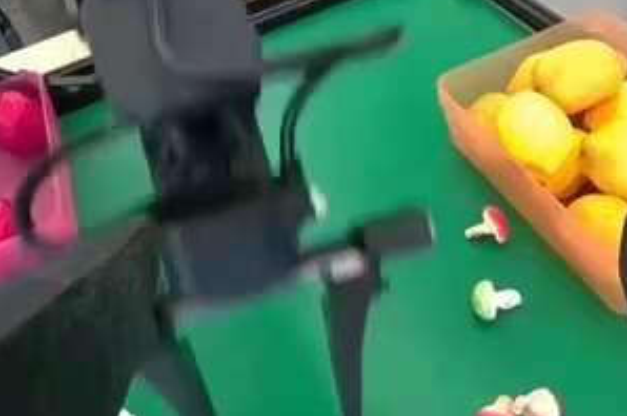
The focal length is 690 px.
### To spot the yellow oval fruit near (579, 68) near the beginning of an edge-to-edge sweep of the photo, should the sweep begin at the right or left edge?
a: right
b: left
a

### Would the yellow oval fruit near (579, 68) be on the left or right hand side of a person facing the camera head-on?
a: left
b: right
a

